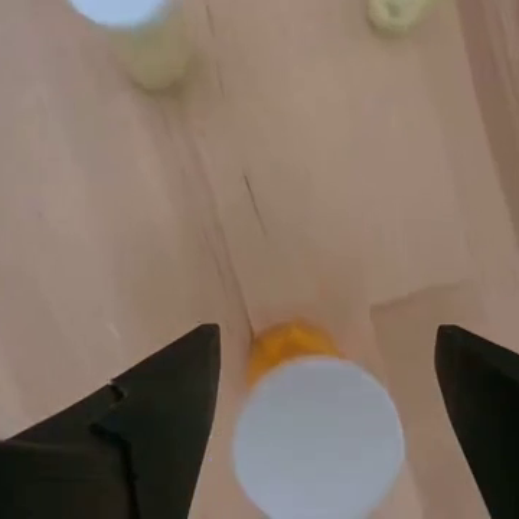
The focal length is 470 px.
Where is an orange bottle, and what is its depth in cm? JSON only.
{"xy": [307, 411], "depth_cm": 11.4}
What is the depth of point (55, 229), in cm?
17.0
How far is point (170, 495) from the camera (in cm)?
7.6
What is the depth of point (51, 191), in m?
0.169
